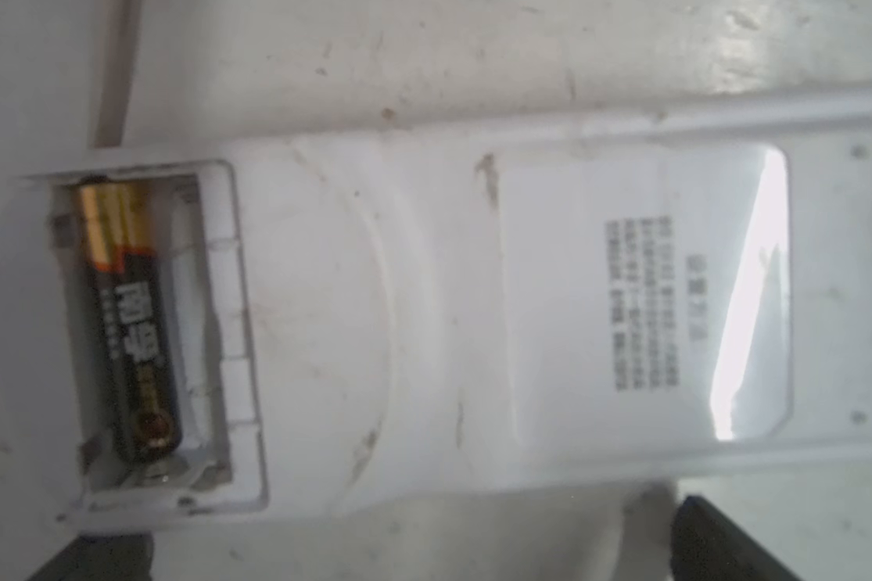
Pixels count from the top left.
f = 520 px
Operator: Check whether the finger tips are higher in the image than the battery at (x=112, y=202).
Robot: No.
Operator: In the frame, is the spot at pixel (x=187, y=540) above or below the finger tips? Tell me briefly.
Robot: In the frame, the spot at pixel (x=187, y=540) is below the finger tips.
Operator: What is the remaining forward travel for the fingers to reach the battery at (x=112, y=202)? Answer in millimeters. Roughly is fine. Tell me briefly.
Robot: That'd be 9 mm.
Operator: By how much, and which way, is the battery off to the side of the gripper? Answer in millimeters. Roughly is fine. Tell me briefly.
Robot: Estimate: 41 mm left.
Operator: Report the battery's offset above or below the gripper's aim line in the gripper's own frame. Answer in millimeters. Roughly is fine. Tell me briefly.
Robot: Move 55 mm up.
